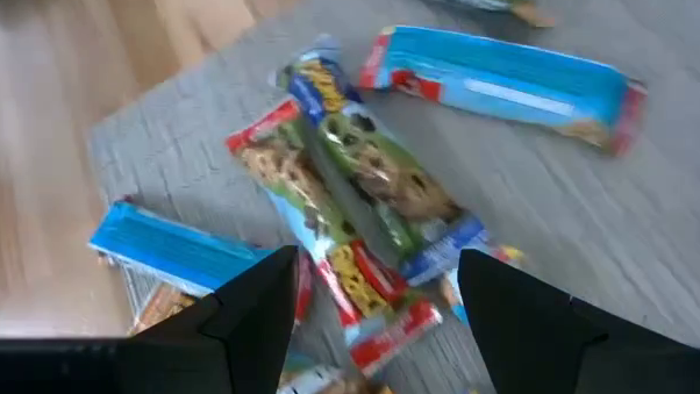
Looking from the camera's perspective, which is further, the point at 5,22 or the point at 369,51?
the point at 5,22

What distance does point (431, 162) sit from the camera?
191 mm

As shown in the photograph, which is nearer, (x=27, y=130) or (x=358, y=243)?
(x=358, y=243)

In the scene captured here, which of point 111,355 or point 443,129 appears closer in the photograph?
point 111,355

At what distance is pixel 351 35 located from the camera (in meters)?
0.219

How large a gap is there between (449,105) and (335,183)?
70 mm

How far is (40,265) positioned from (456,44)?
270mm

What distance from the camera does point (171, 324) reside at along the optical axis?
6.2cm

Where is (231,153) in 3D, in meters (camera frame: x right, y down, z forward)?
(-0.067, -0.024, 0.214)

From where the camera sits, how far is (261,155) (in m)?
0.201

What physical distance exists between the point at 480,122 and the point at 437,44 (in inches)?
1.74

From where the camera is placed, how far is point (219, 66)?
235 millimetres

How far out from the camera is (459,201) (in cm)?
18.3

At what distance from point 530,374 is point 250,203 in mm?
164

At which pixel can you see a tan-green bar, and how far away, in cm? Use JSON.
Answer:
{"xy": [387, 172], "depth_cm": 18.0}

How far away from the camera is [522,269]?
169 millimetres

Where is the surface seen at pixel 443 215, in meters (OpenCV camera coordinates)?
(0.043, 0.008, 0.171)

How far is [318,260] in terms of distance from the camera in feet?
0.586
